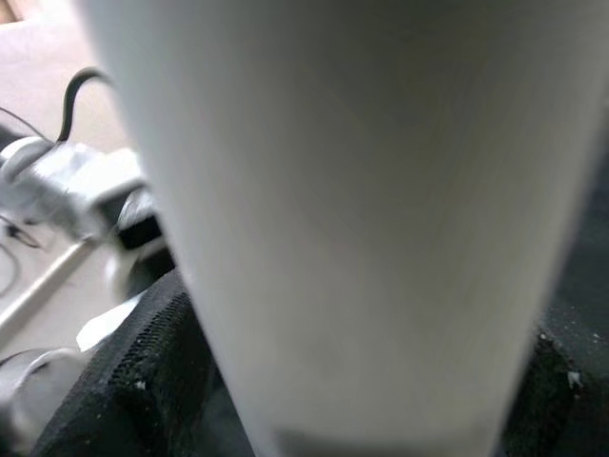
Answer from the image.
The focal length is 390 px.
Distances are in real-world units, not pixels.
The straight-line distance between point (506, 19) and point (127, 201) is 6.5 inches.
The range from the camera to point (127, 201) is 6.6 inches.
The depth at point (23, 172) is 8.7 inches.
The Euclidean distance from point (501, 134) to point (479, 238) measures 0.5 inches.
